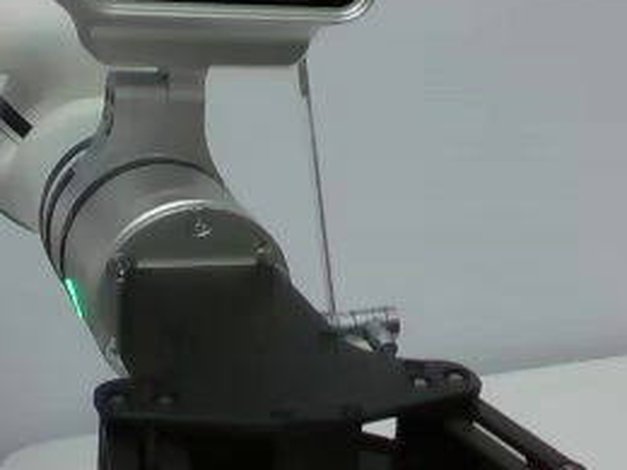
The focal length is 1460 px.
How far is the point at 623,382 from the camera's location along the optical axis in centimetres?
76.9

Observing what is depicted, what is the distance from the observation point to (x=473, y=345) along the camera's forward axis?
822mm

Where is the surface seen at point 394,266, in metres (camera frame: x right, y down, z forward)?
(0.045, 0.017, 0.811)

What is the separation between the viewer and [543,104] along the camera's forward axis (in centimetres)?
80.9

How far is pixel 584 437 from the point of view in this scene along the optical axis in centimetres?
68.1

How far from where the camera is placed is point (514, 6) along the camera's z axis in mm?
799

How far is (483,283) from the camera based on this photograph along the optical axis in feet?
2.685

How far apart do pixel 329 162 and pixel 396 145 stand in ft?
0.126

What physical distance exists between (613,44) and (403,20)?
0.118 metres

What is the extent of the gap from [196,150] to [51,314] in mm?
330

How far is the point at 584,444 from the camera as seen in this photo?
26.48 inches

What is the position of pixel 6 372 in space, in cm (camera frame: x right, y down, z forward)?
(-16.6, 7.4, 78.5)

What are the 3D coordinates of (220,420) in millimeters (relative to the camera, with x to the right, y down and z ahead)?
(-22, 44, 342)

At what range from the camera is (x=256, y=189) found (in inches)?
31.21

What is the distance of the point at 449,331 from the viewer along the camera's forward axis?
2.689 ft
